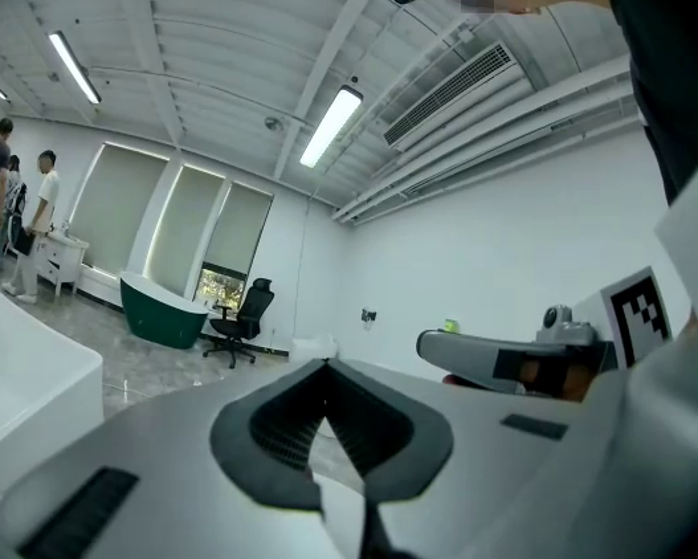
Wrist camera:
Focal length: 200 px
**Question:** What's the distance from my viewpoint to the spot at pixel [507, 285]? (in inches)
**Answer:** It's 50.7 inches away.

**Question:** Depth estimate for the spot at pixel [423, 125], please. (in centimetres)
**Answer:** The camera is 135.4 centimetres from the spot at pixel [423, 125].

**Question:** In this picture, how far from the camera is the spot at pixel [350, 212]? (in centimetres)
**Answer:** 320.7 centimetres, roughly.

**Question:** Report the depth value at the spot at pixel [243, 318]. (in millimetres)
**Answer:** Its depth is about 2197 millimetres.

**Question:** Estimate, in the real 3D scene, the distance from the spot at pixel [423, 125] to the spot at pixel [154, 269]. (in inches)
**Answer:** I'd say 149.1 inches.

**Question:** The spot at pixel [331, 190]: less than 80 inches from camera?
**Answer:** no

